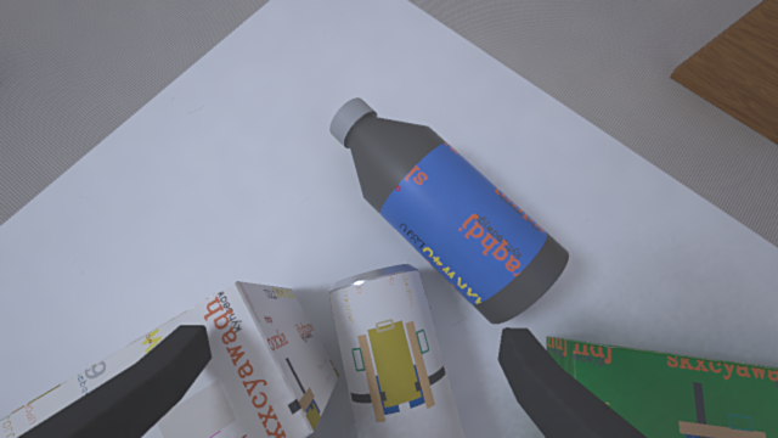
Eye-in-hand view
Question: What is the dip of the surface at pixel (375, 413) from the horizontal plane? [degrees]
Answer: 33

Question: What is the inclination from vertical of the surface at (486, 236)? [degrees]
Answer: 78

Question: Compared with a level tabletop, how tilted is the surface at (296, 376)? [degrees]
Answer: 90

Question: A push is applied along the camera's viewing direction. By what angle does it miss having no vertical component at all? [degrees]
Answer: 75

